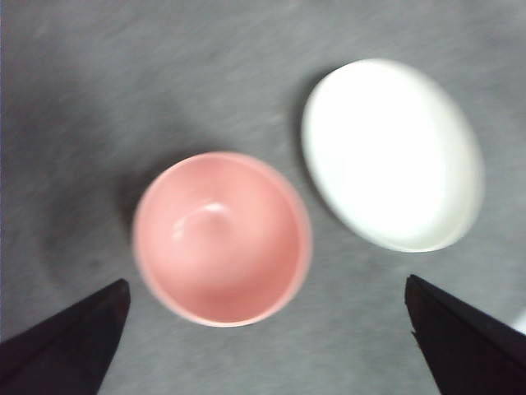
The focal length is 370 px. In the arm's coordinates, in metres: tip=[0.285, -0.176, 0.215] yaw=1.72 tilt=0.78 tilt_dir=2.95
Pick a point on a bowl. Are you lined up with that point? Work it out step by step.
Bowl: pixel (223, 240)
Spot straight below the gripper: (204, 314)
Error right in the image ≈ 0.018 m
Error up in the image ≈ 0.061 m
Image right, in the arm's axes = (cos(yaw), sin(yaw)) = (cos(1.72), sin(1.72)) = (-0.149, 0.989)
Image up, in the arm's axes = (-sin(yaw), cos(yaw)) = (-0.989, -0.149)
Move = error right * image right + error up * image up = 0.018 * (-0.149, 0.989) + 0.061 * (-0.989, -0.149) = (-0.063, 0.009) m
Goal = tip + move = (0.285, -0.176) + (-0.063, 0.009) = (0.222, -0.167) m
Length of the move = sqrt((-0.063)^2 + 0.009^2) = 0.064 m
Lined up (within 0.02 m)? 0.064 >= 0.02, so no
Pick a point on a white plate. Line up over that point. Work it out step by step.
White plate: pixel (393, 158)
Spot straight below the gripper: (204, 314)
Error right in the image ≈ 0.195 m
Error up in the image ≈ 0.163 m
Image right, in the arm's axes = (cos(yaw), sin(yaw)) = (cos(1.72), sin(1.72)) = (-0.149, 0.989)
Image up, in the arm's axes = (-sin(yaw), cos(yaw)) = (-0.989, -0.149)
Move = error right * image right + error up * image up = 0.195 * (-0.149, 0.989) + 0.163 * (-0.989, -0.149) = (-0.190, 0.169) m
Goal = tip + move = (0.285, -0.176) + (-0.190, 0.169) = (0.095, -0.007) m
Length of the move = sqrt((-0.190)^2 + 0.169^2) = 0.254 m
Lined up before the move (within 0.02 m)? 0.254 >= 0.02, so no
